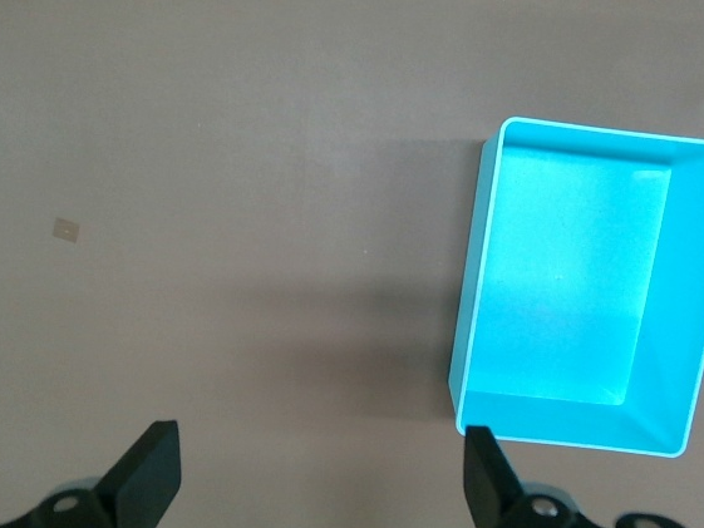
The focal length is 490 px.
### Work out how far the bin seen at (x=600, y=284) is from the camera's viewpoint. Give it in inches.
roughly 22.0in

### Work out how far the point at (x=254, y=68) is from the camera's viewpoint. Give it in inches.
roughly 20.9in

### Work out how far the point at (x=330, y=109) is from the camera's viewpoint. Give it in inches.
roughly 21.1in

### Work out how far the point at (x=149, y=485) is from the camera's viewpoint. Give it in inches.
roughly 5.1in

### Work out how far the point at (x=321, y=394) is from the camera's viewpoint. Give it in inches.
roughly 23.0in

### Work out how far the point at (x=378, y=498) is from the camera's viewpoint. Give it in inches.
roughly 23.8in

